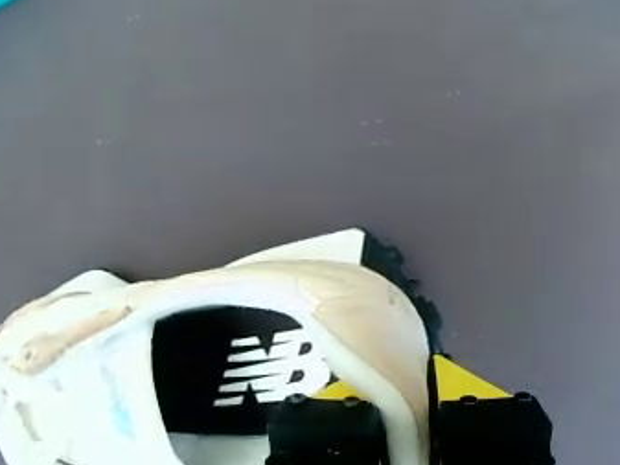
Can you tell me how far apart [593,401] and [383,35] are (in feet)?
0.96

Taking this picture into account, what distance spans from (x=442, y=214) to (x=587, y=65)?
0.17 metres

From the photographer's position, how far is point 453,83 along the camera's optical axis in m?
0.21

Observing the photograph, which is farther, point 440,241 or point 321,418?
point 440,241

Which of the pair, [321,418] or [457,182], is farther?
[457,182]

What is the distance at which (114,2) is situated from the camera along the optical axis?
217 mm

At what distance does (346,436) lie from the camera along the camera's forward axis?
7.9 centimetres

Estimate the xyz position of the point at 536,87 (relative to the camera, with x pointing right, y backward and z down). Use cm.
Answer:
(14.3, -20.9, -9.7)

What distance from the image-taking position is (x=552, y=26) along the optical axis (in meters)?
0.21

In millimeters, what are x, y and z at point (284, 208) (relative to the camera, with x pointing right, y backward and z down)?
(-14, -212, -13)

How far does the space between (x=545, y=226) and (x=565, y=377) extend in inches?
4.20

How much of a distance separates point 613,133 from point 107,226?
344 mm

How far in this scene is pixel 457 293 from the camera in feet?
0.69

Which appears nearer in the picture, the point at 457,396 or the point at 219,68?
the point at 457,396

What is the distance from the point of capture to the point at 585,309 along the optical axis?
0.674 ft

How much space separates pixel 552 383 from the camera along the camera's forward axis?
0.675 ft

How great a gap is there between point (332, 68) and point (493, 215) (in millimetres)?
130

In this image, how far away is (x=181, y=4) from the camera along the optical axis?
216mm

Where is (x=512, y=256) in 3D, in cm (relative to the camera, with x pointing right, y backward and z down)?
(11.9, -20.8, 1.5)

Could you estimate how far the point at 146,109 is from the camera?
215 millimetres

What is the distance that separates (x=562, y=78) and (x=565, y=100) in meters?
0.02
